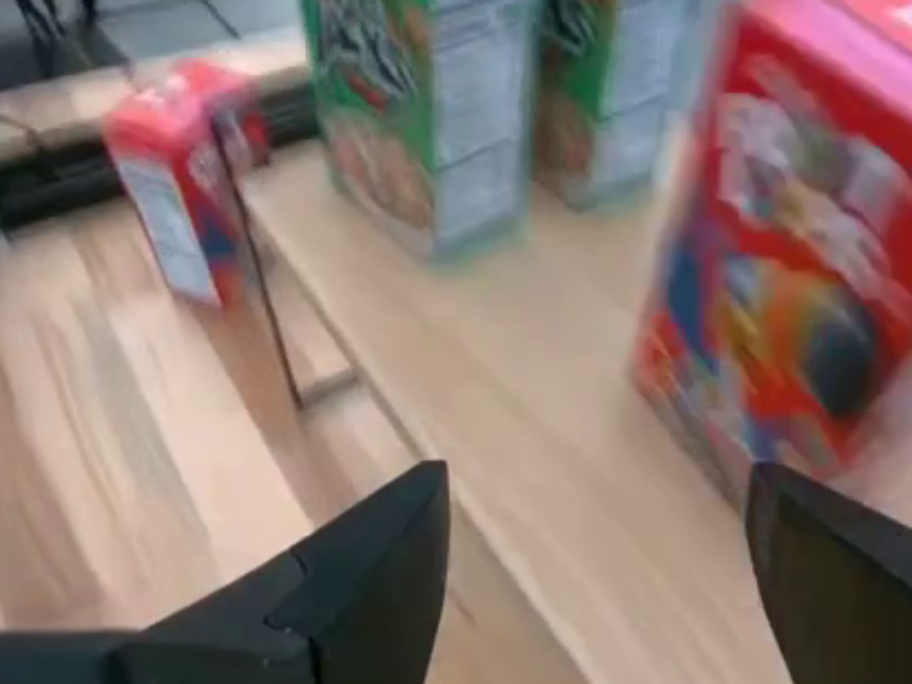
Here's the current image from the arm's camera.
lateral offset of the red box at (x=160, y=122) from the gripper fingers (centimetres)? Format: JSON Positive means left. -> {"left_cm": 19.9}
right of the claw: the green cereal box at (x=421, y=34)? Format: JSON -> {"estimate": false}
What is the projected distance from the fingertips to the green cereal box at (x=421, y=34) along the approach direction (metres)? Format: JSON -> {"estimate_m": 0.121}
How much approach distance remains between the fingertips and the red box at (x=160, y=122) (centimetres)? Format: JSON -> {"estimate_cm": 28.0}
